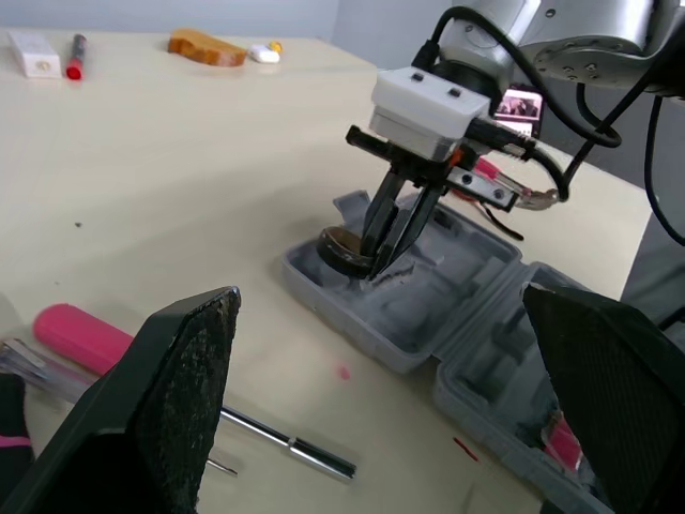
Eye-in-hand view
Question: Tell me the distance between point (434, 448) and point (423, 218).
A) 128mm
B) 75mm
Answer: A) 128mm

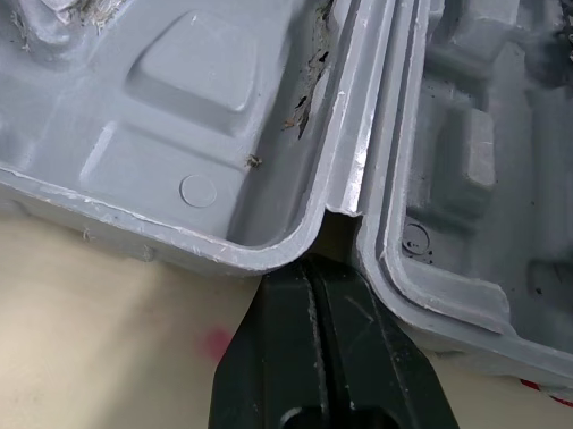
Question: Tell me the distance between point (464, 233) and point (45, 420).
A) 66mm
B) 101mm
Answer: B) 101mm

